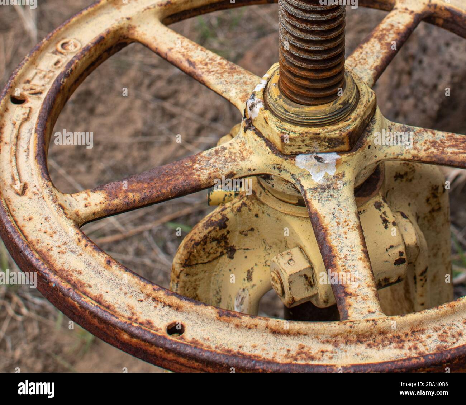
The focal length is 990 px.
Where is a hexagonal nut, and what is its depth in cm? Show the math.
Pixel: (308, 133)
Edges: (246, 116), (367, 123)
Size in the image = √((367 − 246)² + (123 − 116)²) = 121 px
Real size ≈ 7.2 cm
Depth = focal length × real size ÷ size in the image = 990 × 7.2 ÷ 121 = 58.9 cm
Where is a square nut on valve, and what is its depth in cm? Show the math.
Pixel: (293, 277)
Edges: (286, 251), (300, 303)
Size in the image = √((300 − 286)² + (303 − 251)²) = 54 px
Real size ≈ 3.3 cm
Depth = focal length × real size ÷ size in the image = 990 × 3.3 ÷ 54 = 60.5 cm
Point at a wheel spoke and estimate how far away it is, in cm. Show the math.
Pixel: (162, 183)
Edges: (68, 212), (253, 155)
Size in the image = √((253 − 68)² + (212 − 155)²) = 194 px
Real size ≈ 11.5 cm
Depth = focal length × real size ÷ size in the image = 990 × 11.5 ÷ 194 = 58.7 cm
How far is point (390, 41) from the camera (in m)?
0.671
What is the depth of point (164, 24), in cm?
70.0
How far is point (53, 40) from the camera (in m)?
0.665
